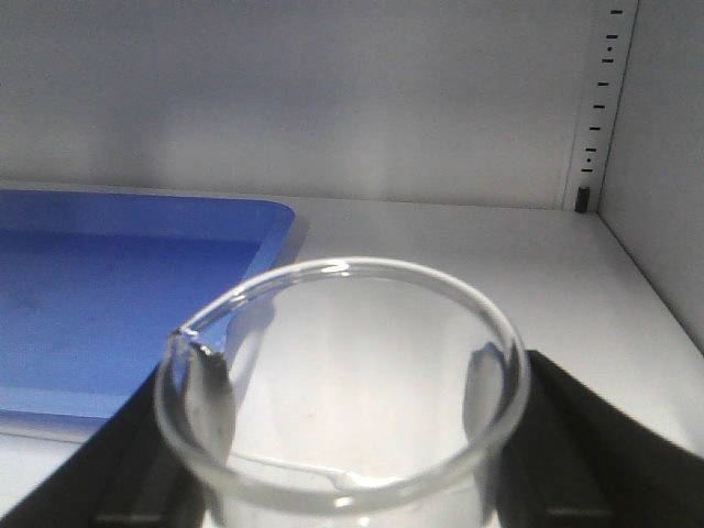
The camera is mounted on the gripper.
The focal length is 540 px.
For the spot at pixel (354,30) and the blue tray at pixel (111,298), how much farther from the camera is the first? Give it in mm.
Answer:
131 mm
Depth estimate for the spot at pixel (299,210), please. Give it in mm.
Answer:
521 mm
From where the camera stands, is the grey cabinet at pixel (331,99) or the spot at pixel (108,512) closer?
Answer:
the spot at pixel (108,512)
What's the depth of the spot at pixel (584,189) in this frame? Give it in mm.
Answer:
511 mm
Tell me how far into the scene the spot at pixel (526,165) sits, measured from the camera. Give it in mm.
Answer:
520 mm
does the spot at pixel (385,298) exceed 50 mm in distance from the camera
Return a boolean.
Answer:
true
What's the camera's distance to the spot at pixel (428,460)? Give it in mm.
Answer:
232 mm
